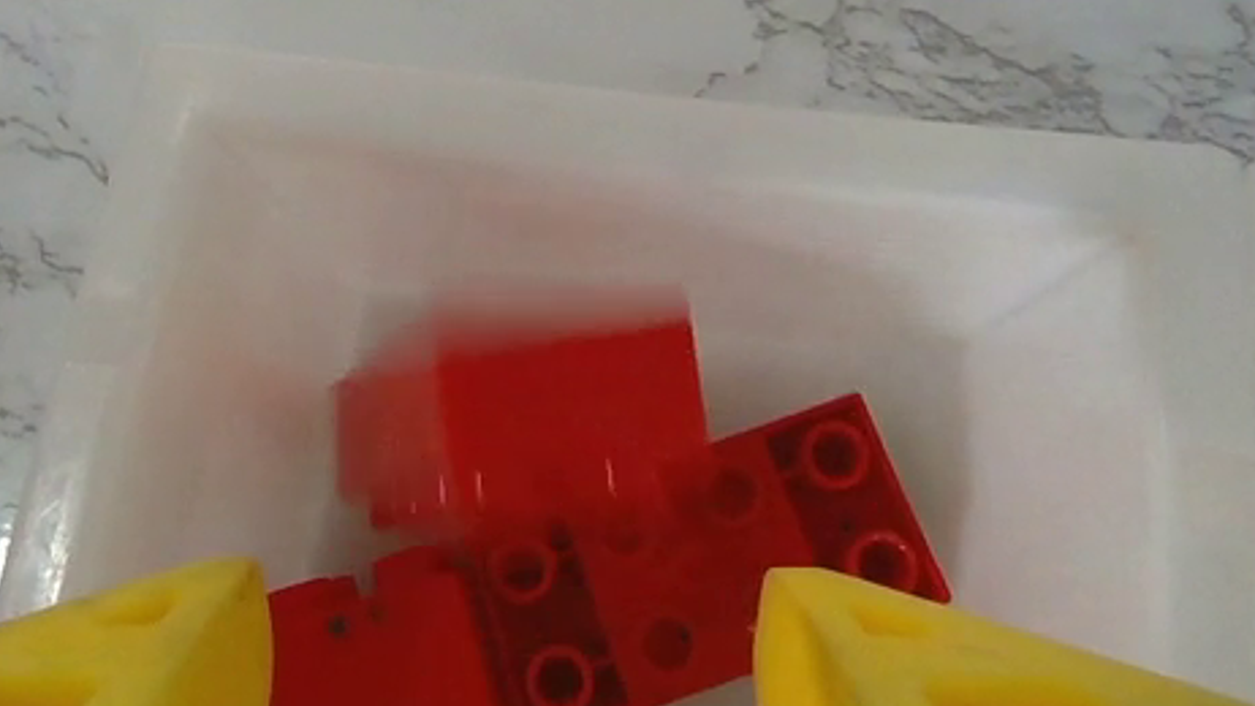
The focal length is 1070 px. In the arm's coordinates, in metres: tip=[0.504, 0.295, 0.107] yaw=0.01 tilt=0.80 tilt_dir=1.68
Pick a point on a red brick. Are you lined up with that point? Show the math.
Red brick: at (522, 416)
Going straight down, the gripper lands at: (562, 620)
Offset right in the image: about -0.004 m
Offset up in the image: about 0.025 m
Image right, in the arm's axes = (cos(yaw), sin(yaw)) = (cos(0.01), sin(0.01)) = (1.000, 0.010)
Image up, in the arm's axes = (-sin(yaw), cos(yaw)) = (-0.010, 1.000)
Move = offset right * image right + offset up * image up = -0.004 * (1.000, 0.010) + 0.025 * (-0.010, 1.000) = (-0.004, 0.025) m
Target = tip + move = (0.504, 0.295) + (-0.004, 0.025) = (0.500, 0.320) m
Distance to move = sqrt((-0.004)^2 + 0.025^2) = 0.025 m
Lined up (within 0.02 m)? 0.025 >= 0.02, so no
